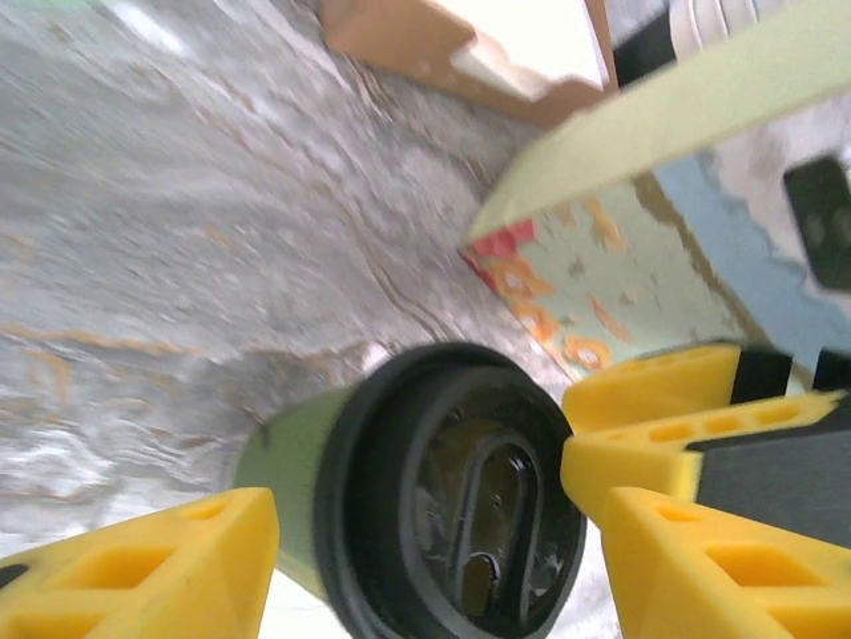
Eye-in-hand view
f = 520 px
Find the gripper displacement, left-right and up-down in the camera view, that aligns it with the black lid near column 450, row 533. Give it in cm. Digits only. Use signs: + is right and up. (0.3, -2.6)
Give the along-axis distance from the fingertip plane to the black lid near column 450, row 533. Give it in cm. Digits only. 2.0
